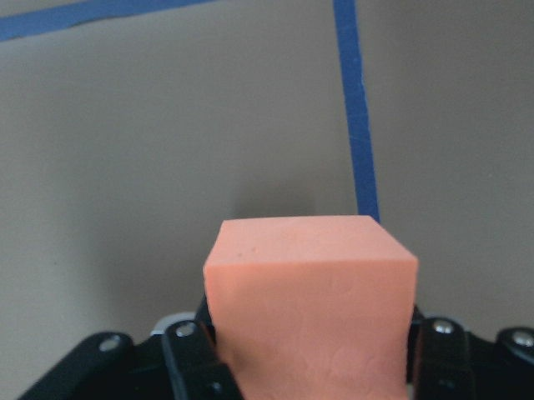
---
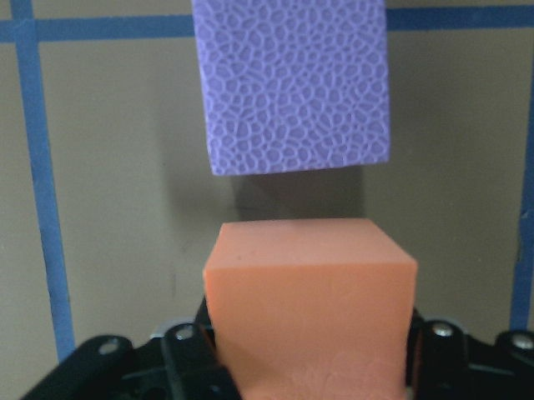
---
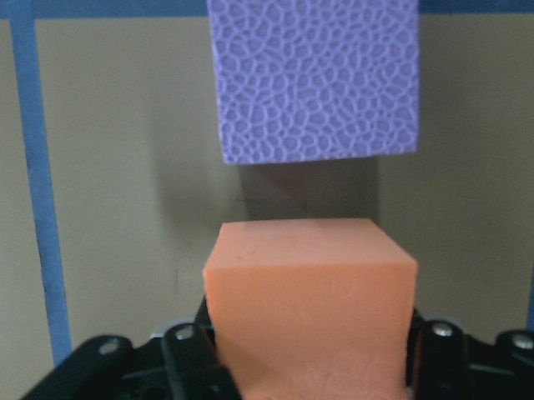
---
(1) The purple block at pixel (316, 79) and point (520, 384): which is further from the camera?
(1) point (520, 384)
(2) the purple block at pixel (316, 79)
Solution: (2) the purple block at pixel (316, 79)
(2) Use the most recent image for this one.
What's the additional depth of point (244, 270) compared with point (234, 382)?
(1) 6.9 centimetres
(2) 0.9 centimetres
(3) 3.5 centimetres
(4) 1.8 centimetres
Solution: (3) 3.5 centimetres
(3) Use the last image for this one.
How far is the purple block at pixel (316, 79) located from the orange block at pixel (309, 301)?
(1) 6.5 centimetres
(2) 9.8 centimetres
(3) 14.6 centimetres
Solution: (1) 6.5 centimetres
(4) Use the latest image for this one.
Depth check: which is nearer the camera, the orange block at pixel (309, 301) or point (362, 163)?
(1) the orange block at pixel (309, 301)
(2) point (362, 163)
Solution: (1) the orange block at pixel (309, 301)
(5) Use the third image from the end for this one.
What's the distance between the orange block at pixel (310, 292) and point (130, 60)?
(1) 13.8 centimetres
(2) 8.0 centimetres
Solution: (1) 13.8 centimetres
